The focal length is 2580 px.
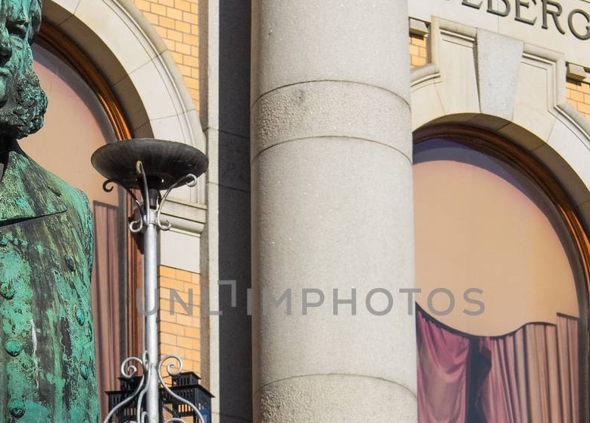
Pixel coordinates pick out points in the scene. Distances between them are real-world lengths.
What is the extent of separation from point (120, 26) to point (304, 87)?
205 centimetres

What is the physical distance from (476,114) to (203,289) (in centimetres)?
386

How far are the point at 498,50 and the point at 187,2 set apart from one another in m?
3.34

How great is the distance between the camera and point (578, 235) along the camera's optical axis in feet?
82.7

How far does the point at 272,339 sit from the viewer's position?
20588 mm

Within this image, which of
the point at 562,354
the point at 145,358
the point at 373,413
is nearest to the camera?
the point at 145,358

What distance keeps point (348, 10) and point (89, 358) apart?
16328 mm

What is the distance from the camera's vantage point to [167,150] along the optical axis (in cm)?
1615

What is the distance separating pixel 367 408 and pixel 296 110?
2.75 metres

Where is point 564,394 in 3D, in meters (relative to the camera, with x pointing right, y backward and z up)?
(2.58, -24.62, -1.75)

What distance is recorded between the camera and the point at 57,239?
522cm

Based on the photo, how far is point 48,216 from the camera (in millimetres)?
5247

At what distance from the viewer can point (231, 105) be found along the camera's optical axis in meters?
22.7

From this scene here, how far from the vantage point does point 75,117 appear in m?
22.3

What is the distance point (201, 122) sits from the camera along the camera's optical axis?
2254 cm

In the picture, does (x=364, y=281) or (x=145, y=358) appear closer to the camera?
(x=145, y=358)

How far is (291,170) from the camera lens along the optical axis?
20992mm

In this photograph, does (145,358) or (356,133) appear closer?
(145,358)

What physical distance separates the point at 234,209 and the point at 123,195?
982mm

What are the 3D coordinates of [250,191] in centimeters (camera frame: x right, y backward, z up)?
(-39, -2243, 17)

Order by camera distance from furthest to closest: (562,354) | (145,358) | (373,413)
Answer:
(562,354), (373,413), (145,358)

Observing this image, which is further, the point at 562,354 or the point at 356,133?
the point at 562,354

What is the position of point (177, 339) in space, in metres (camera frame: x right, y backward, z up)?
(-0.99, -21.72, -1.07)
